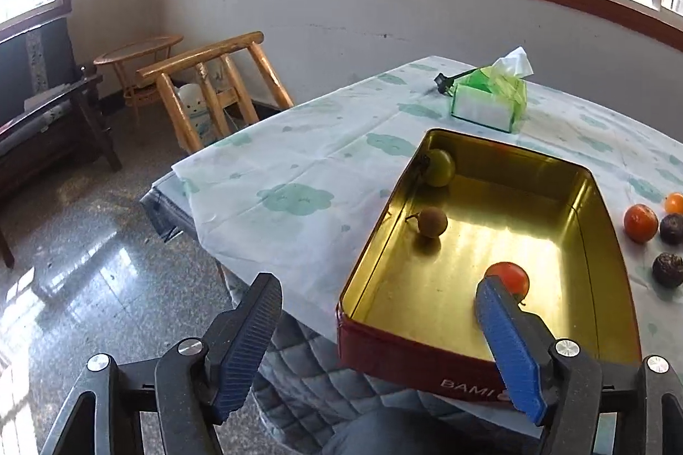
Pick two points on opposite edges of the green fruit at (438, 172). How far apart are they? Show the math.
Physical size ~ 3.6 cm
Edges: (437, 186), (442, 149)
Size in pixels = sqrt((442 - 437)**2 + (186 - 149)**2) = 37 px
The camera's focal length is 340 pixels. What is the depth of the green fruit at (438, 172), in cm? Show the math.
Depth = focal length * physical size / size in pixels = 340 * 3.6 / 37 = 33.1 cm
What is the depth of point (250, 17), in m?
1.506
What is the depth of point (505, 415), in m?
0.158
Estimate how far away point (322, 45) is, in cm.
138.1
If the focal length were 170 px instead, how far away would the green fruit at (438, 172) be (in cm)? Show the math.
Depth = focal length * physical size / size in pixels = 170 * 3.6 / 37 = 16.5 cm
